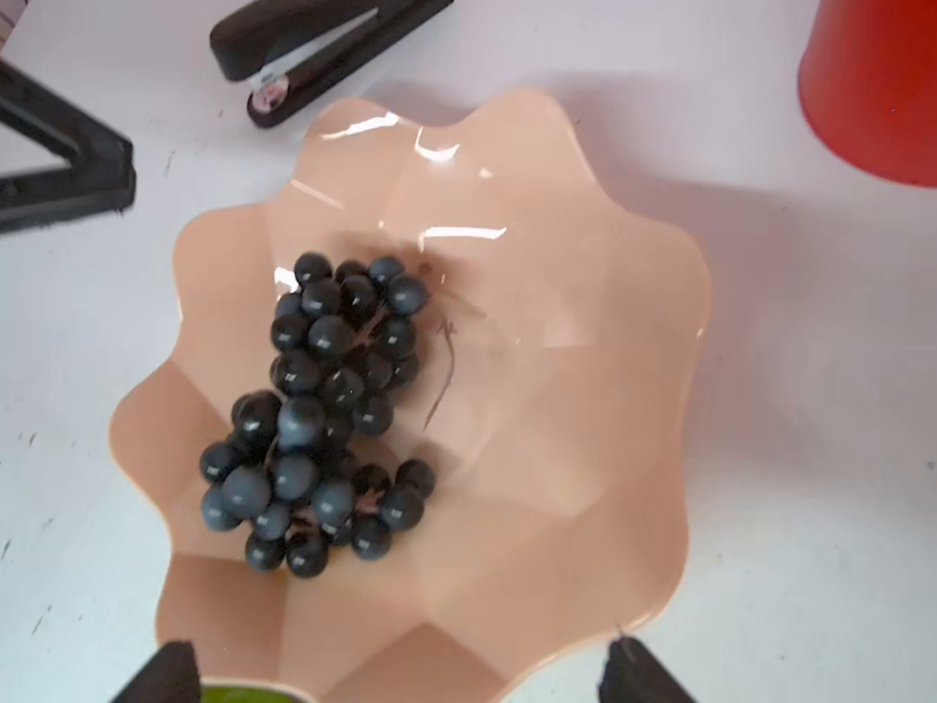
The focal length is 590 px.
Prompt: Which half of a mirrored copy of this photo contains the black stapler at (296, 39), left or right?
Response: right

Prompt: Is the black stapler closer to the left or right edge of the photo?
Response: left

